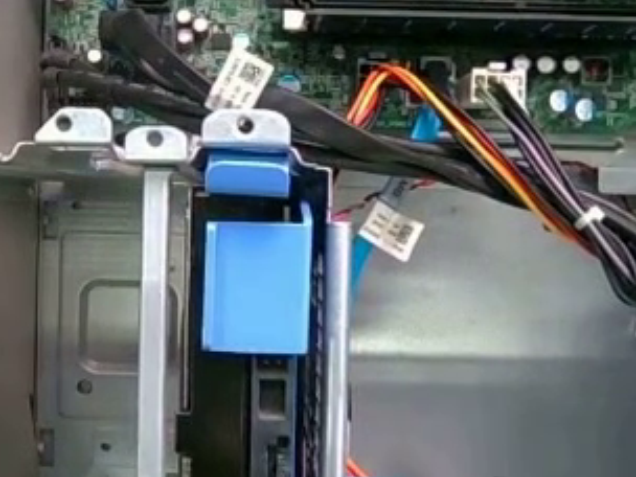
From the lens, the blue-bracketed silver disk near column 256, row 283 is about 164 mm away.
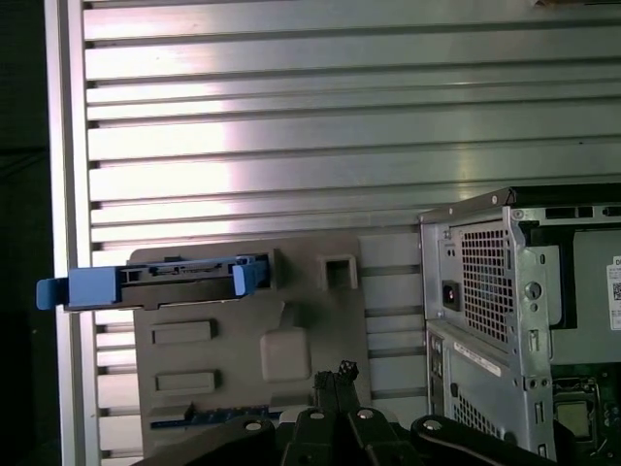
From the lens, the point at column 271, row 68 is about 378 mm away.
